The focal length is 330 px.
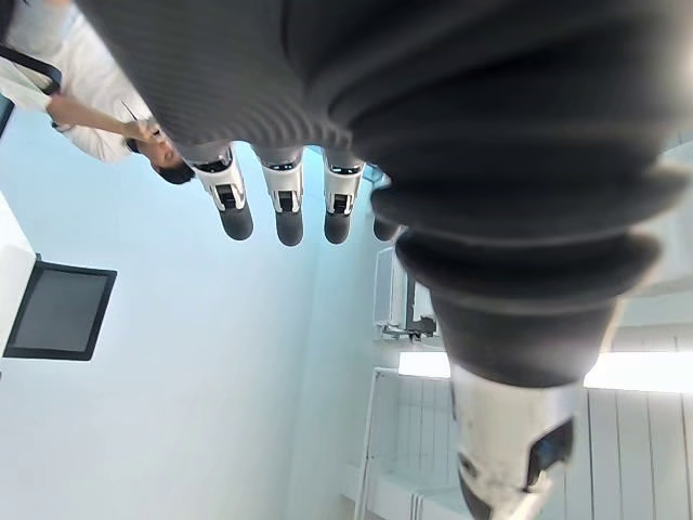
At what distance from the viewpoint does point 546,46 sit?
0.04m

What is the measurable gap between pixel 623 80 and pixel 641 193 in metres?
0.01

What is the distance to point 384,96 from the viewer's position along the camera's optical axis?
54 millimetres

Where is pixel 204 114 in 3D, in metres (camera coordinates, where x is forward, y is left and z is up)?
(0.073, 0.034, 0.035)

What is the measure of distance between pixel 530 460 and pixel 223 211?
146mm

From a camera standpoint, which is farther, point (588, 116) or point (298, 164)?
point (298, 164)

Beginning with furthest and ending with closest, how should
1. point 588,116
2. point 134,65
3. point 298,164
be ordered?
point 298,164 → point 134,65 → point 588,116

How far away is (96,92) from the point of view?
1174mm

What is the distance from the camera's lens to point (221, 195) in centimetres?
14.3

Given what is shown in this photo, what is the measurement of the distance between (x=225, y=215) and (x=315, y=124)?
0.330ft

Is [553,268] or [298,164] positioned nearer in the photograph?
[553,268]

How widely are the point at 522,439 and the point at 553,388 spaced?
0.01 meters

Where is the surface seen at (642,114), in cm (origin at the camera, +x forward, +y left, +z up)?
(4.2, -3.7, 2.0)

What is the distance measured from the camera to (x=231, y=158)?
127 millimetres

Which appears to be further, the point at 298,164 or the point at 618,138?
the point at 298,164

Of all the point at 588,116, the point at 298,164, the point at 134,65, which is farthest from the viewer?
the point at 298,164

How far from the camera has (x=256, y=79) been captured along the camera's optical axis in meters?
0.06

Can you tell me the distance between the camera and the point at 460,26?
42mm

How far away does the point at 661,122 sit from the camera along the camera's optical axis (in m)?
0.04

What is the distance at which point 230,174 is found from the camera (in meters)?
0.13

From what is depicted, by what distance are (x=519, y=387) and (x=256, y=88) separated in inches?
2.99

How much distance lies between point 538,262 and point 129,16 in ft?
0.26

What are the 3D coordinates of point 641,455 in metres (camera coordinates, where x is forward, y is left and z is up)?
(1.731, -1.522, -0.983)
